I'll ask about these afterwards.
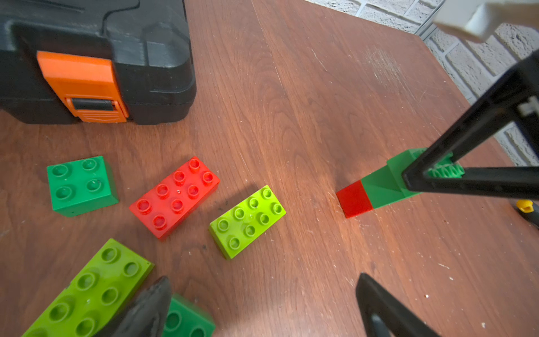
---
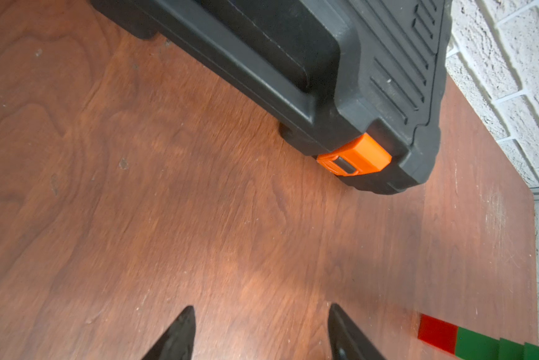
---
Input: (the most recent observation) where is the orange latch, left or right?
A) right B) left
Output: A
